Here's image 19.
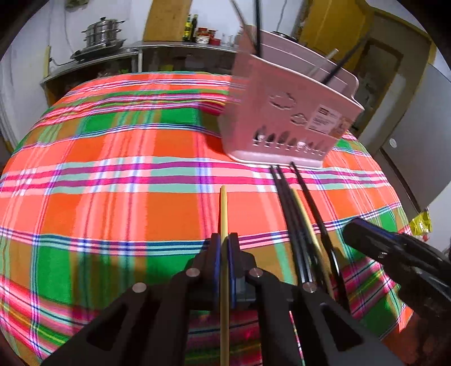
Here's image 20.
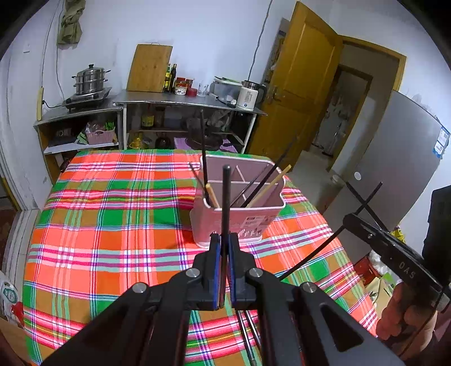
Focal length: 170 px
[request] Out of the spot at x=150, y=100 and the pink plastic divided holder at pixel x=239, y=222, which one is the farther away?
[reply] The spot at x=150, y=100.
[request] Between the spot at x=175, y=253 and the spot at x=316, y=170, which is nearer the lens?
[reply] The spot at x=175, y=253.
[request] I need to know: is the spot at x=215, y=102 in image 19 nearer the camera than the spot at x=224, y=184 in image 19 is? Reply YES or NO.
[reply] NO.
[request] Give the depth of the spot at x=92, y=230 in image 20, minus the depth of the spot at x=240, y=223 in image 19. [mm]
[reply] 121 mm.
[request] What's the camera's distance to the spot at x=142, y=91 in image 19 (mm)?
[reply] Roughly 253 mm.
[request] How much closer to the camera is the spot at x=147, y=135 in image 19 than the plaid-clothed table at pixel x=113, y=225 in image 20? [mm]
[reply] 112 mm.
